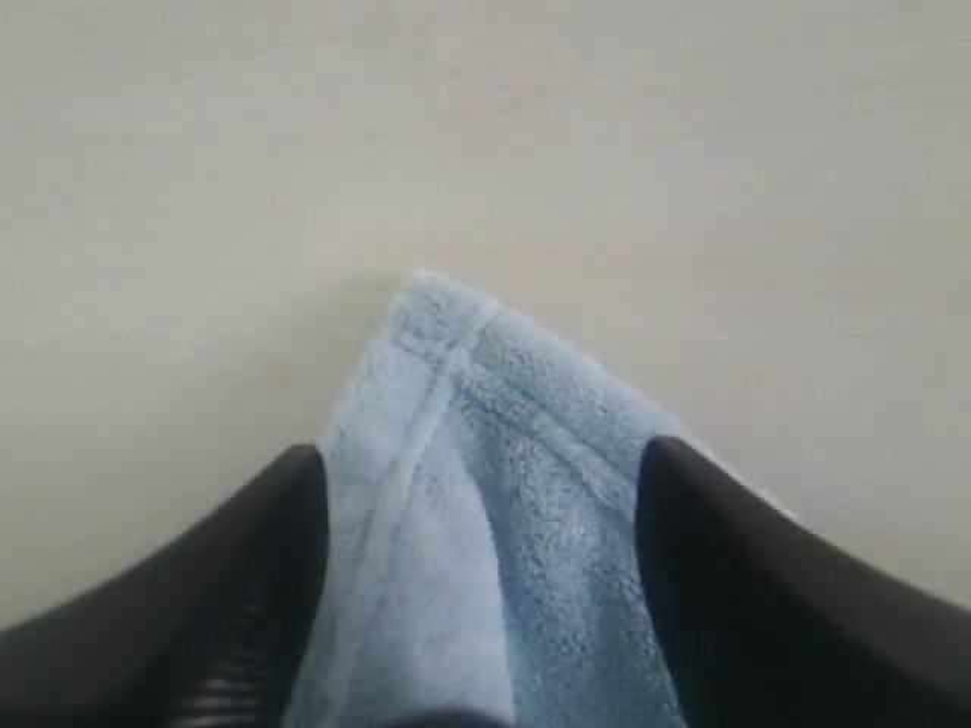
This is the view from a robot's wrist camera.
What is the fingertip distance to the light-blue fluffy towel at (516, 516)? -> 0.036 metres.
